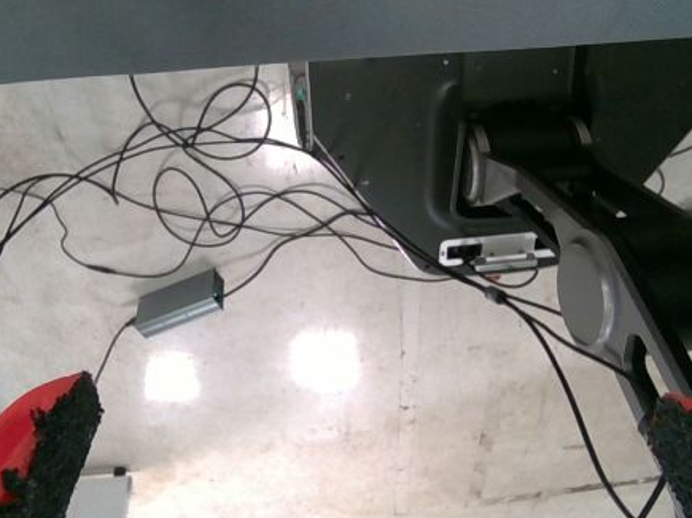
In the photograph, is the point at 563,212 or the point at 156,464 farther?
the point at 156,464

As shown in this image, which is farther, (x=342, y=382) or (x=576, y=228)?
(x=342, y=382)

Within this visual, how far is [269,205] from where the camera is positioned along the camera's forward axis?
1335 millimetres

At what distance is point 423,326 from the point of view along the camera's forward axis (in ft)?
5.40

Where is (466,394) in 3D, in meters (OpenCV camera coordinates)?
(0.361, 0.408, 1.872)

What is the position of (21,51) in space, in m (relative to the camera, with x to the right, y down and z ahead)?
(-0.113, -0.072, 0.209)

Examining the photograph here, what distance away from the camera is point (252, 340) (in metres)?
1.61

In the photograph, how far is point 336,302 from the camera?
1.55 m

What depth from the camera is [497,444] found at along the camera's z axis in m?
2.08

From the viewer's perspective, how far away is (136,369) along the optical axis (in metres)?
1.64

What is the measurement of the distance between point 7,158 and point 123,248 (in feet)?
1.00

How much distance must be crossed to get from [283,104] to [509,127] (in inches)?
18.52

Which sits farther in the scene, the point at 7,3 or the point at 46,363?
the point at 46,363

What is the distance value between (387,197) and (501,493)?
1.73 m

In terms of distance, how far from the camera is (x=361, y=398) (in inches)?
71.80

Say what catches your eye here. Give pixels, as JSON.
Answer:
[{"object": "cable-strewn floor", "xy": [279, 350]}]

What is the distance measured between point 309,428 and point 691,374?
1.55m

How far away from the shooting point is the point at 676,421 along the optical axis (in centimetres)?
9.3
